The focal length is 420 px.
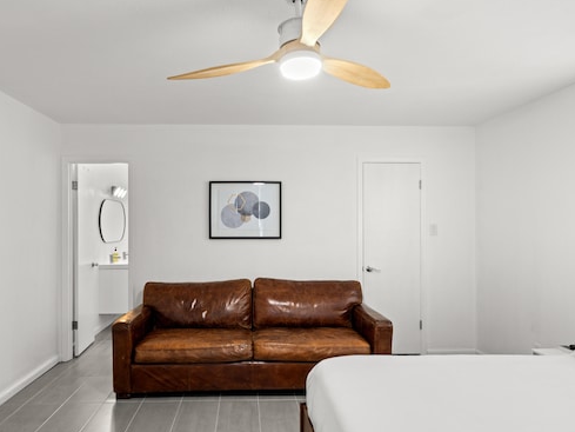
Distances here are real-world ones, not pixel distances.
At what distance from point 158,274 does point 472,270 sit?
335 cm

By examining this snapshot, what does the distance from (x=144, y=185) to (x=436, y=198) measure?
3.12 m

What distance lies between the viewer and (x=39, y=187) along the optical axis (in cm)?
378

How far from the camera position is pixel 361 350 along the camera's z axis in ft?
11.2

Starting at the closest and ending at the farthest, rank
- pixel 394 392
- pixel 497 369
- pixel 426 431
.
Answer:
pixel 426 431 → pixel 394 392 → pixel 497 369

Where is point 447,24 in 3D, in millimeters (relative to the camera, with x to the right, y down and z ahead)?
(831, -1002, 2282)

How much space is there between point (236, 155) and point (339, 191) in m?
1.15

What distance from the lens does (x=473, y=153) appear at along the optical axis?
4.68 m

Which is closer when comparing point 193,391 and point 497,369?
point 497,369

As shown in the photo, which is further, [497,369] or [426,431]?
[497,369]

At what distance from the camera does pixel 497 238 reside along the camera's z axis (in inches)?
167

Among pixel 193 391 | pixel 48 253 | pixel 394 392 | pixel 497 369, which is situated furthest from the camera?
pixel 48 253

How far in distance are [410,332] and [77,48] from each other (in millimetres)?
4026

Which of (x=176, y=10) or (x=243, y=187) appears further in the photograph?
(x=243, y=187)

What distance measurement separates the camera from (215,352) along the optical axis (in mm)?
3346

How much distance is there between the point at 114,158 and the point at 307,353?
276 centimetres

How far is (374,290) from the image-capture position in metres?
4.56

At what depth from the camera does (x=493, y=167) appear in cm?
433

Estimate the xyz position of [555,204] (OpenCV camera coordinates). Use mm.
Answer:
(2110, -90, 3477)

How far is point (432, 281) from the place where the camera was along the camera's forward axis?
460 centimetres

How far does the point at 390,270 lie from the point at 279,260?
3.95 ft

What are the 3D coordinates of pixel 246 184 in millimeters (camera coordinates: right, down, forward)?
(-440, -333, 4409)

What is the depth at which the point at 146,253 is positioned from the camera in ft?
14.1
